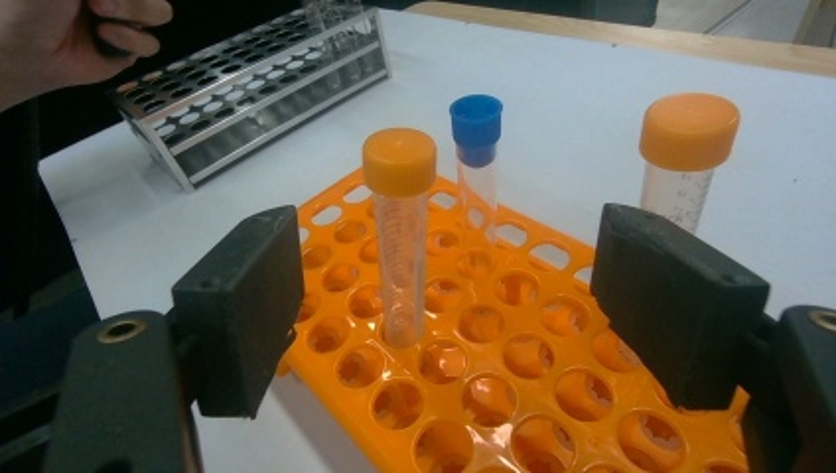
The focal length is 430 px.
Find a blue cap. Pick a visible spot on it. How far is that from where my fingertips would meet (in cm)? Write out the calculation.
Where the fingertips would meet: at (450, 269), depth ≈ 11.2 cm
Blue cap: at (478, 109), depth ≈ 13.4 cm
Forward = object depth - fingertip depth = 13.4 - 11.2 = 2.2 cm
Right of the fingertips ≈ 1.0 cm
Down from the fingertips ≈ -4.8 cm
Distance = √(forward² + right² + down²) = √(2.2² + 1.0² + (-4.8)²) = 5.4 cm
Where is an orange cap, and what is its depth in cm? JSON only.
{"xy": [689, 131], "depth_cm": 10.2}
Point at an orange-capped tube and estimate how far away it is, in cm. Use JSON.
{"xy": [399, 150], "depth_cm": 11.5}
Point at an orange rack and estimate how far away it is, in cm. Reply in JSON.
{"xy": [521, 393], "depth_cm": 14.6}
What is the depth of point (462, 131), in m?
0.134
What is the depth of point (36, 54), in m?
0.309
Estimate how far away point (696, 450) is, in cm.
12.5
